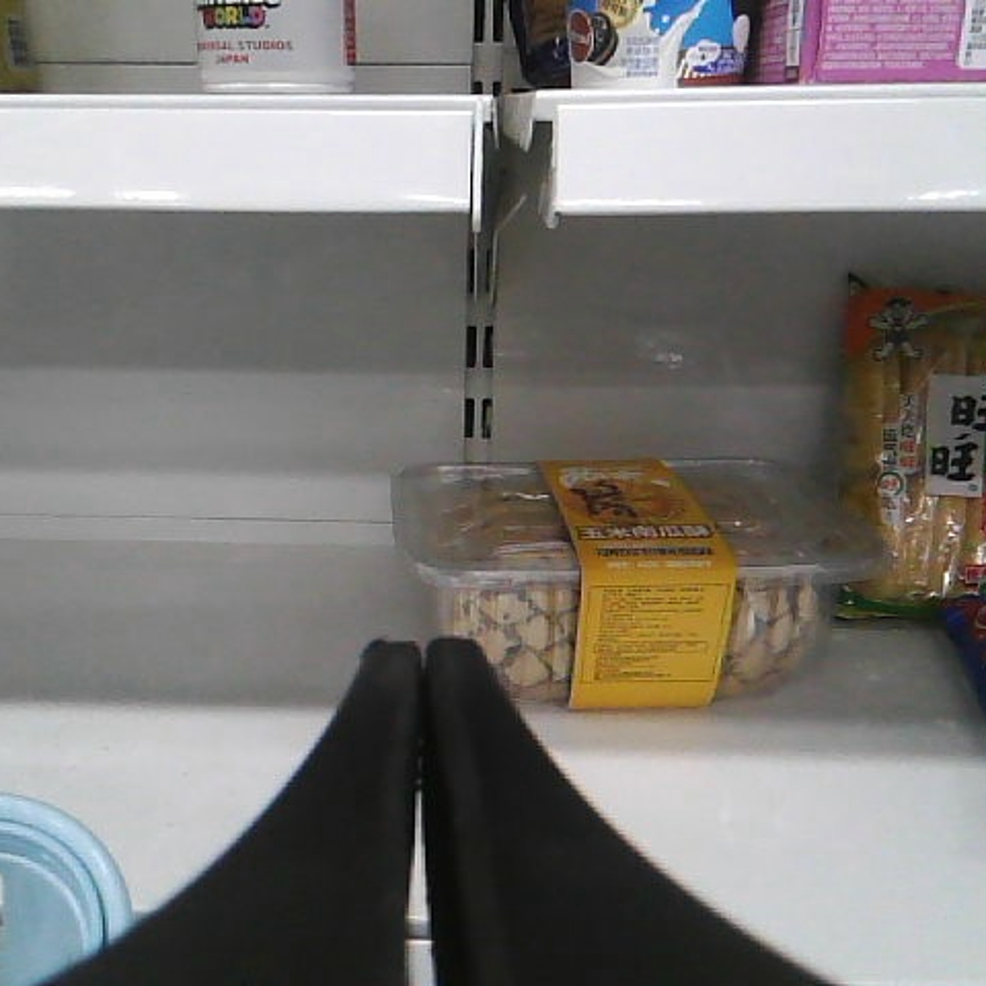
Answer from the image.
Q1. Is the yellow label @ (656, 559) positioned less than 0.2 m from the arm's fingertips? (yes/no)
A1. No

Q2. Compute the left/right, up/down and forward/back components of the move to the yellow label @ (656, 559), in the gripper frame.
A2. Right: 0.114 m, down: 0.142 m and forward: 0.322 m

